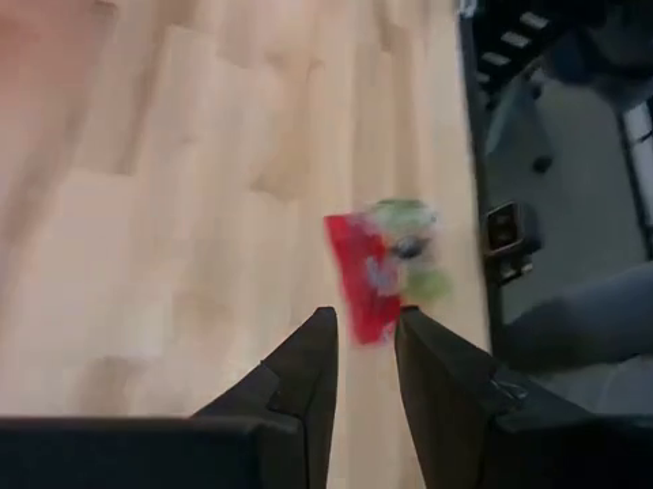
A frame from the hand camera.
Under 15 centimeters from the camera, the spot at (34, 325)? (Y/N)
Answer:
N
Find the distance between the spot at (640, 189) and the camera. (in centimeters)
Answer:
Approximately 215 centimeters.
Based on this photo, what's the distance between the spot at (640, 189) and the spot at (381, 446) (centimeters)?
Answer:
About 239 centimeters apart.
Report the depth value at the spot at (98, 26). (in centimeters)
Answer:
It's roughly 36 centimeters from the lens.
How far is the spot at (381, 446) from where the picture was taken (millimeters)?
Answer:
That's 330 millimeters.
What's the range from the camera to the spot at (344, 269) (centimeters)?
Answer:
Estimated at 37 centimeters.
